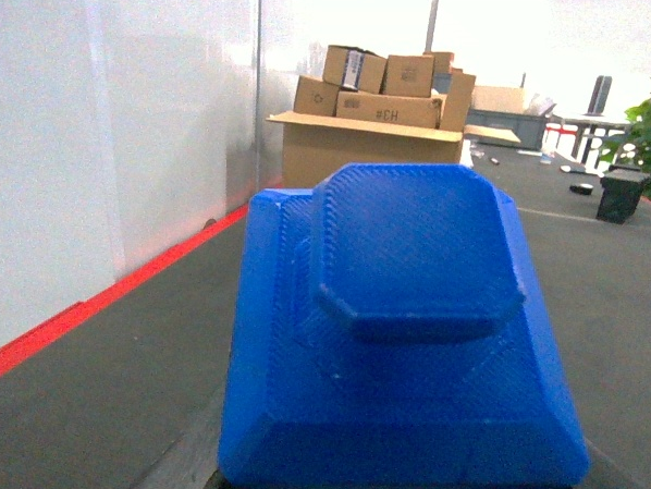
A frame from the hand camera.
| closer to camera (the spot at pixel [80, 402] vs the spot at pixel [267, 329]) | The spot at pixel [267, 329]. |
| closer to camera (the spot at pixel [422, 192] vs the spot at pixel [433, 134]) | The spot at pixel [422, 192]. |
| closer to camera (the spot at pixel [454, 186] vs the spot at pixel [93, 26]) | The spot at pixel [454, 186]. |
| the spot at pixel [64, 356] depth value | 56.0 centimeters. |
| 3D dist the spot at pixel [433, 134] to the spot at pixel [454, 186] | 99.7 centimeters. |
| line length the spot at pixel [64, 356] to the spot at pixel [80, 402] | 9.9 centimeters. |
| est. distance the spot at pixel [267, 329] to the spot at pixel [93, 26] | 74.9 centimeters. |
